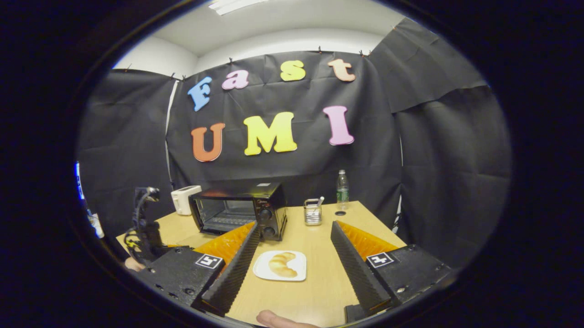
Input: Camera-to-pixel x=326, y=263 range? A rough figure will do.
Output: 301 millimetres
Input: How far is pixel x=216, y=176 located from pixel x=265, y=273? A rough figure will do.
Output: 874 millimetres
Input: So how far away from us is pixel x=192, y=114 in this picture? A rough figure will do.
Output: 934 millimetres
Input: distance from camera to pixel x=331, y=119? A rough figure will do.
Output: 891 millimetres
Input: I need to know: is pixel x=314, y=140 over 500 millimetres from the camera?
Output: Yes
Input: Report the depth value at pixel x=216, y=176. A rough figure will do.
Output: 952 millimetres
